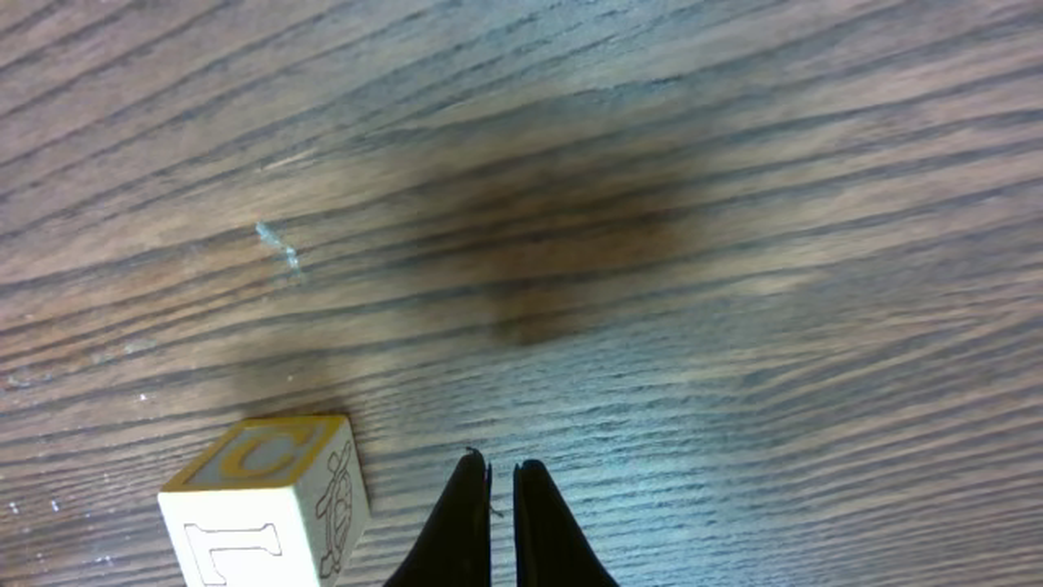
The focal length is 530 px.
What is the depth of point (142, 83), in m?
0.114
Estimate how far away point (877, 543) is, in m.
0.129
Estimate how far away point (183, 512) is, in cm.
10.7
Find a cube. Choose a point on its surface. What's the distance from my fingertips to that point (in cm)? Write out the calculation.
Where the fingertips would meet: at (516, 484), depth ≈ 9.5 cm
Cube: at (263, 504), depth ≈ 10.5 cm
Ahead = object depth - fingertip depth = 10.5 - 9.5 = 1.0 cm
Right of the fingertips ≈ -5.0 cm
Down from the fingertips ≈ 0.8 cm
Straight-line distance = √(ahead² + right² + down²) = √(1.0² + (-5.0)² + 0.8²) = 5.2 cm
